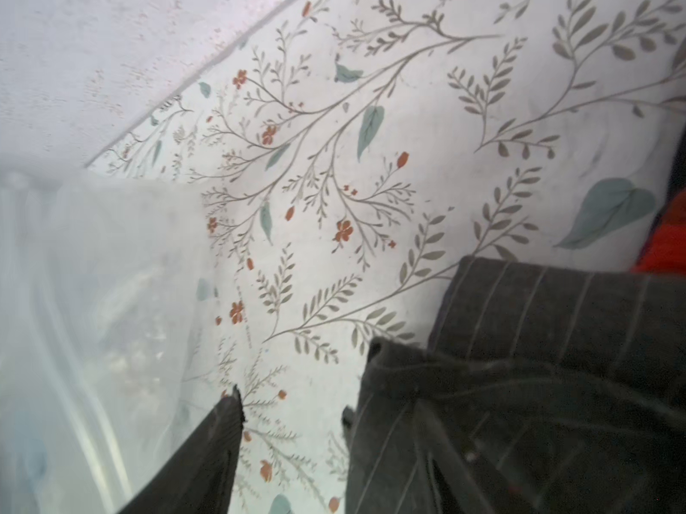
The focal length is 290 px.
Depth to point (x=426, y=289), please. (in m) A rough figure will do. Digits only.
0.15
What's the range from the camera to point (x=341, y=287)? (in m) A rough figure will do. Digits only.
0.17
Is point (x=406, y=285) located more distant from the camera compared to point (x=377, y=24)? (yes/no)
No.
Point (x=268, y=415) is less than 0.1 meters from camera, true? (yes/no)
No.
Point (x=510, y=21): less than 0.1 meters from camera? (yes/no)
No.
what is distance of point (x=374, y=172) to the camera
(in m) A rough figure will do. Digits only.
0.17
